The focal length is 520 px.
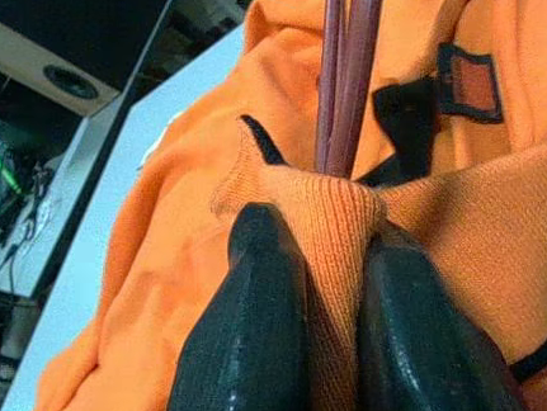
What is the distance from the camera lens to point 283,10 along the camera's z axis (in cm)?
30.9

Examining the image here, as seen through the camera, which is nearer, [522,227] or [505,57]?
[522,227]

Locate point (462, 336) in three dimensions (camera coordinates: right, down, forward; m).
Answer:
(0.023, 0.016, 0.063)

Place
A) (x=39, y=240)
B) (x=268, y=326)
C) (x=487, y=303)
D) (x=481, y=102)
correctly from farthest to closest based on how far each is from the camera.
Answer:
(x=39, y=240) → (x=481, y=102) → (x=487, y=303) → (x=268, y=326)

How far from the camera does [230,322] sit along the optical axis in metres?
0.065

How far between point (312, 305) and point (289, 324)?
0.010m

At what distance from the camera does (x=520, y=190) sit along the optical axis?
101mm

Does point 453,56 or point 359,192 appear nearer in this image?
point 359,192

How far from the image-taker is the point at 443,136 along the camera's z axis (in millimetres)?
184

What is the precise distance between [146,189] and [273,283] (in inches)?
11.51

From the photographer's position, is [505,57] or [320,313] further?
[505,57]

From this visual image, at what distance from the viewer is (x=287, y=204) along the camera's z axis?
84 millimetres

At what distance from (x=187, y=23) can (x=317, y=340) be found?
1.093 metres

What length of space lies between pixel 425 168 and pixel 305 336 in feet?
0.423

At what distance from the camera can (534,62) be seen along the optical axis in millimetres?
180

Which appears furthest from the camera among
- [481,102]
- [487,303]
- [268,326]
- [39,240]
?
[39,240]

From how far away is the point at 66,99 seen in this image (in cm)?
105.4

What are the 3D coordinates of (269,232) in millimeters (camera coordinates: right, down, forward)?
(-1, 4, 77)

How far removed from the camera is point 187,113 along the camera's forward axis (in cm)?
37.8

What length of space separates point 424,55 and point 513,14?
3.6 cm

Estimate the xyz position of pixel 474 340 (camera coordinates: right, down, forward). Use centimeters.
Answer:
(2.5, 1.7, 6.4)

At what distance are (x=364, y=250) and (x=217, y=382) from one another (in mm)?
29

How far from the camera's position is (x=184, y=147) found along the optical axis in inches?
12.72
